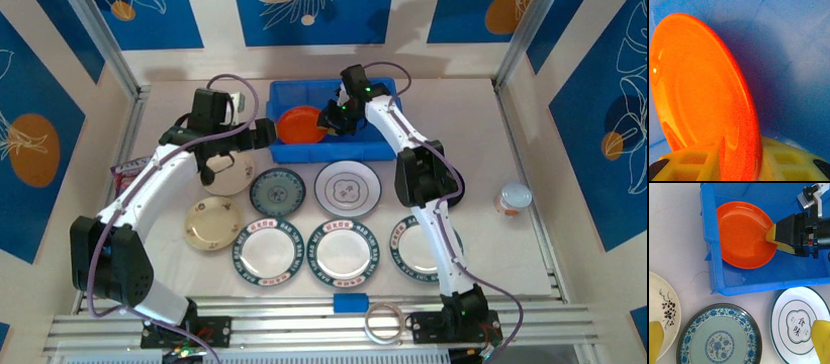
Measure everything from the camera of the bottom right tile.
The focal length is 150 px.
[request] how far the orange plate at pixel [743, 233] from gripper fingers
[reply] Roughly 10 inches.
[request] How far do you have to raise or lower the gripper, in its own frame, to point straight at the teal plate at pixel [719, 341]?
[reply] 6 inches down.
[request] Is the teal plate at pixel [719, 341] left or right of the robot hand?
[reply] Left.
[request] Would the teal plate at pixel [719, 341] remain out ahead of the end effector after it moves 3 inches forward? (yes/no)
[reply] Yes.
